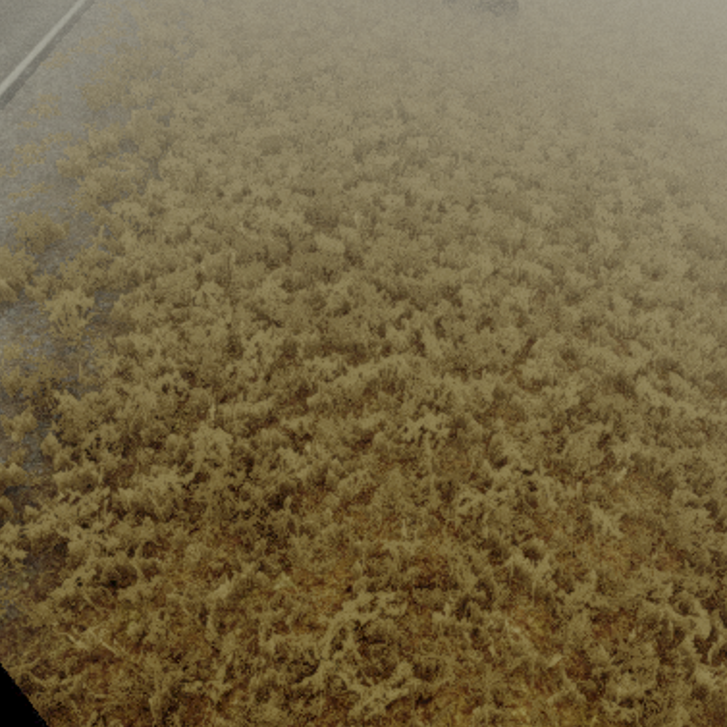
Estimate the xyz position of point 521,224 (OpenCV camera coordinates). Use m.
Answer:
(3.13, -2.75, 11.70)

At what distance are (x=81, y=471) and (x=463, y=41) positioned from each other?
18300 millimetres

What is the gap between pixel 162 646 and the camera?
642cm

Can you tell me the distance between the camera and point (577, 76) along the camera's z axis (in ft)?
57.3

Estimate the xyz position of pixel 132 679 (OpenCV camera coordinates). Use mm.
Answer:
(-1923, 2651, 5703)

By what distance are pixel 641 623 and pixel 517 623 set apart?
136cm

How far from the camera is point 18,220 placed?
36.2 feet

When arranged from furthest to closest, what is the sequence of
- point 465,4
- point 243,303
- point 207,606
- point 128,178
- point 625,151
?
1. point 465,4
2. point 625,151
3. point 128,178
4. point 243,303
5. point 207,606

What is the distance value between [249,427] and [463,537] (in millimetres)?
3074

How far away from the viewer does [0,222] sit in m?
11.1

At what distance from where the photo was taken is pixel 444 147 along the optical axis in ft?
45.2

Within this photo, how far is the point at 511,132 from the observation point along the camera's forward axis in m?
14.5

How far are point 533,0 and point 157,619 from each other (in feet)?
89.7

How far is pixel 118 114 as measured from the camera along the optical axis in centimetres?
1452

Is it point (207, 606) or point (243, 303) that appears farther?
point (243, 303)

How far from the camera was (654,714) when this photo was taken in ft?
18.6

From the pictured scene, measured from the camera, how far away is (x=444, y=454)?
26.5 feet

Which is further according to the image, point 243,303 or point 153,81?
point 153,81

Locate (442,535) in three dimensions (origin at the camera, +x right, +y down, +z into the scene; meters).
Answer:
(0.96, 1.98, 7.33)

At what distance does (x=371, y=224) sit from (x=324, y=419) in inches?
214

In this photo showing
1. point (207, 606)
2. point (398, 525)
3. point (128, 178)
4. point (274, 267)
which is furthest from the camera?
point (128, 178)

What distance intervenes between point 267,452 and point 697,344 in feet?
22.6

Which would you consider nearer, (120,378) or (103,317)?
(120,378)
